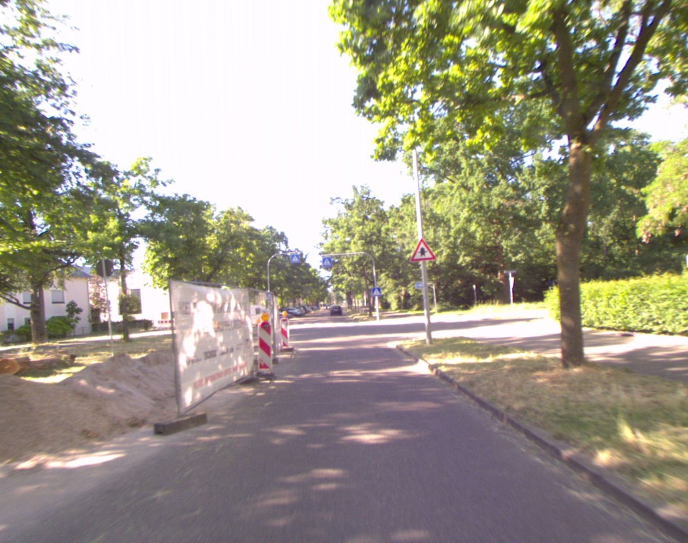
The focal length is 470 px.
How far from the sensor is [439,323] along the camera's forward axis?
2983cm

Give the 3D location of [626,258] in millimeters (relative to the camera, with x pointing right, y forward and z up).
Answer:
(27927, 46299, 1150)

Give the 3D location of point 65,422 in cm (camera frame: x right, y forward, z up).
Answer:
(-370, 618, -202)

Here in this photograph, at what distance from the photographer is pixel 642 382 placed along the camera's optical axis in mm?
7474

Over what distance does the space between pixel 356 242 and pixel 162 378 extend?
3832 cm

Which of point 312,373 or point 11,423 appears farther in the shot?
point 312,373

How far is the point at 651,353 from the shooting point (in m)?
10.1

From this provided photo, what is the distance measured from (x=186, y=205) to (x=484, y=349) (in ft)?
72.1

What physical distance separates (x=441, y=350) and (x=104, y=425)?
9.61m

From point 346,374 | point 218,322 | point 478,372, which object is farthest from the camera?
point 346,374

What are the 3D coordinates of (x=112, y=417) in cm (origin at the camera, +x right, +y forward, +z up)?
(-333, 668, -211)

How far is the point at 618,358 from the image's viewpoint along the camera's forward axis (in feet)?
32.0

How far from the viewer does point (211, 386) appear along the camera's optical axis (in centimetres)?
733

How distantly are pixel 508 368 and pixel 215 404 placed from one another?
5.85 m

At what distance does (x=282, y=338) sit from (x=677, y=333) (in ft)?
38.4

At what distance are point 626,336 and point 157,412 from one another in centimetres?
1267

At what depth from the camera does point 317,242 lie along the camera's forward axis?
6606 centimetres

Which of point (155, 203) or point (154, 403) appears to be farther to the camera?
point (155, 203)

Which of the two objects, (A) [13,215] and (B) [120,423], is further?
(A) [13,215]

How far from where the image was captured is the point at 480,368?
9.95 metres

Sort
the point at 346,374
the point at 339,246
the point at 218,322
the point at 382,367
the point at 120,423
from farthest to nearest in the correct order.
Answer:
the point at 339,246, the point at 382,367, the point at 346,374, the point at 218,322, the point at 120,423

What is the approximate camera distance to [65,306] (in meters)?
52.9

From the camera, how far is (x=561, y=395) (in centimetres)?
645
